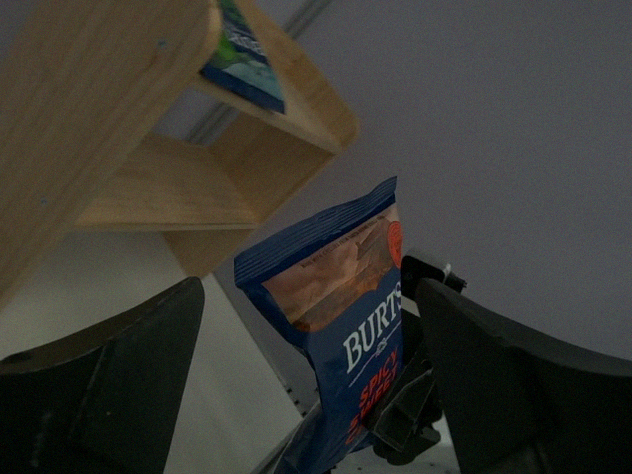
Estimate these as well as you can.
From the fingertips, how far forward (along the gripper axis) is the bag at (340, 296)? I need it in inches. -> The bag at (340, 296) is 0.7 in ahead.
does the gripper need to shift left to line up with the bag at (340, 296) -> No.
